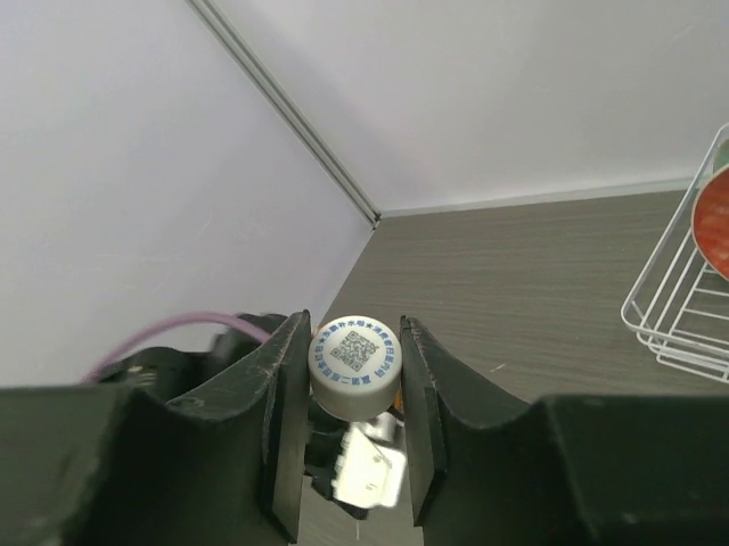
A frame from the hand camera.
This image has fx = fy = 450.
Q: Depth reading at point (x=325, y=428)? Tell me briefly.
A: Depth: 37.0 cm.
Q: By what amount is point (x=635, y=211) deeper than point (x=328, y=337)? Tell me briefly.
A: I'd say 52.8 cm.
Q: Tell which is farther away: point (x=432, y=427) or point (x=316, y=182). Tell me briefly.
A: Point (x=316, y=182) is more distant.
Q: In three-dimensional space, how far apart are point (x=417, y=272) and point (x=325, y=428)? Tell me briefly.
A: I get 53.2 cm.
